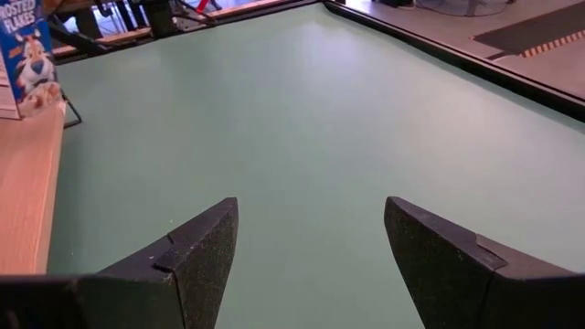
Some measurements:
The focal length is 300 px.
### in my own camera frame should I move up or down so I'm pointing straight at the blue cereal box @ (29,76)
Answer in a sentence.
To aim directly at the blue cereal box @ (29,76), the end effector must shift, in its own camera frame, up.

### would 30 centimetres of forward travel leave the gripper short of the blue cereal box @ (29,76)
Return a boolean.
false

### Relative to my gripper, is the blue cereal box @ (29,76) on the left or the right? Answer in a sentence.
Relative to my fingers, the blue cereal box @ (29,76) is on my left.

